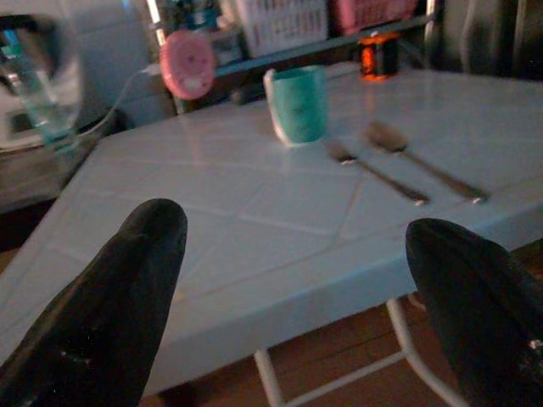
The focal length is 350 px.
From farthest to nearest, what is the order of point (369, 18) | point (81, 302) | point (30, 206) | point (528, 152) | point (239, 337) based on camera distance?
1. point (369, 18)
2. point (30, 206)
3. point (528, 152)
4. point (239, 337)
5. point (81, 302)

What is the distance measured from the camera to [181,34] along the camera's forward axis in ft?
2.450

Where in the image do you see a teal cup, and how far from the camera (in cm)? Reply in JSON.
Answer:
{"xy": [297, 103], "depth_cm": 42.7}

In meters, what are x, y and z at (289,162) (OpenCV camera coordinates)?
(0.020, -0.048, 0.419)

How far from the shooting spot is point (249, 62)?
833mm

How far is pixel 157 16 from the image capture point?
750mm

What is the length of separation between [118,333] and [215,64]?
0.859 meters

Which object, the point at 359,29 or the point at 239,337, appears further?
the point at 359,29

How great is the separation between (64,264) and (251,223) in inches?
6.81

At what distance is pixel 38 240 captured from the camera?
0.370 metres

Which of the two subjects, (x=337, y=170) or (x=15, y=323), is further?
(x=337, y=170)

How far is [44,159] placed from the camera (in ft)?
2.417

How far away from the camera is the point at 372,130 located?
40.1 centimetres

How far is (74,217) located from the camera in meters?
0.407

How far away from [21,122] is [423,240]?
40.66 inches

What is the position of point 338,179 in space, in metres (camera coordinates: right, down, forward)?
(0.067, -0.023, 0.351)

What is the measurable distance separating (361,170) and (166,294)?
301 millimetres

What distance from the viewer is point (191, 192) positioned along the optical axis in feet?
1.310
